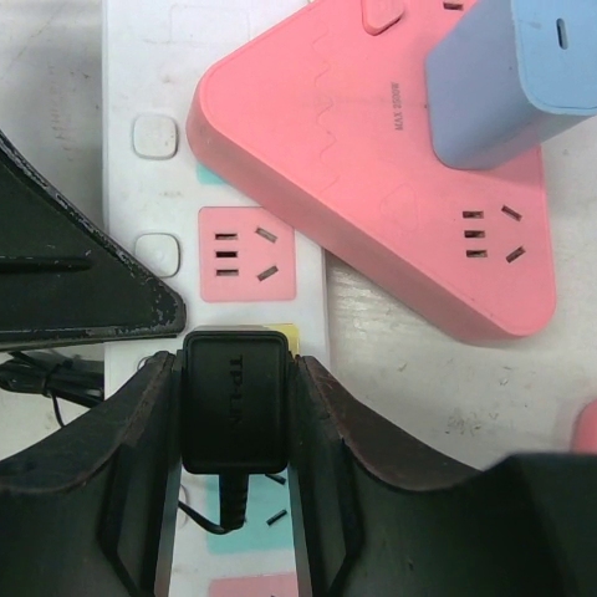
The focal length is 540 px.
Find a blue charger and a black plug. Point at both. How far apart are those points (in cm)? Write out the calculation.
Blue charger: at (518, 69), depth ≈ 13.4 cm
Black plug: at (235, 360), depth ≈ 13.3 cm
Offset across the image ≈ 10.1 cm
Depth offset = 13.4 - 13.3 = 0.1 cm
Straight-line distance = √(offset across the image² + depth offset²) = √(10.1² + 0.1²) = 10.1 cm
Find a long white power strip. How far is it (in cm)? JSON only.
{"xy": [243, 266], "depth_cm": 19.2}
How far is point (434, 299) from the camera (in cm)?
18.1
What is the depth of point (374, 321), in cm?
21.6
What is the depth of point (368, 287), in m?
0.217
